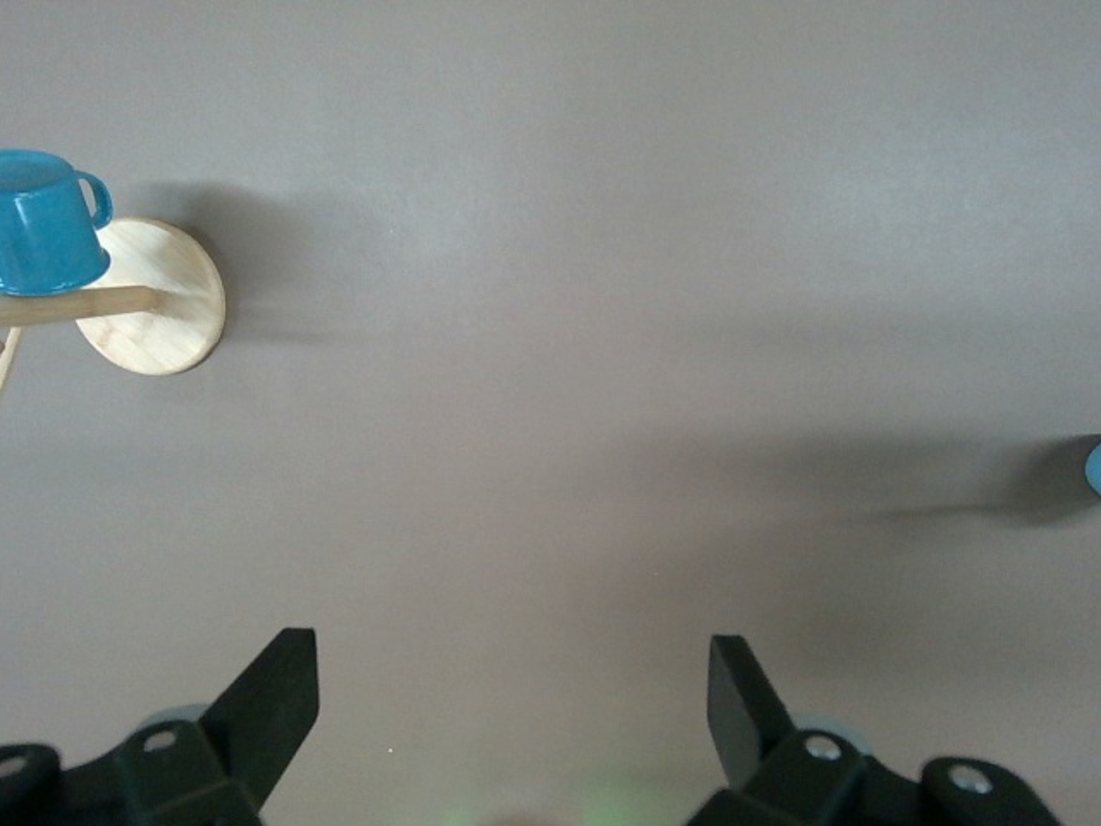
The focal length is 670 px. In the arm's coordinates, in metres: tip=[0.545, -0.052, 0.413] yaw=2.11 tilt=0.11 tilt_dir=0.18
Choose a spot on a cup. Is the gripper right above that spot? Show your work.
Cup: pixel (52, 253)
Spot straight below the gripper: (562, 400)
Error right in the picture ≈ -0.316 m
Error up in the picture ≈ 0.125 m
Picture right, in the arm's axes = (cos(yaw), sin(yaw)) = (cos(2.11), sin(2.11)) = (-0.513, 0.858)
Picture up, in the arm's axes = (-sin(yaw), cos(yaw)) = (-0.858, -0.513)
Move = error right × picture right + error up × picture up = -0.316 × (-0.513, 0.858) + 0.125 × (-0.858, -0.513) = (0.055, -0.335) m
Goal = tip + move = (0.545, -0.052) + (0.055, -0.335) = (0.600, -0.387) m
Distance to move = √(0.055² + (-0.335)²) = 0.339 m
Lined up (within 0.02 m)? 0.339 ≥ 0.02, so no
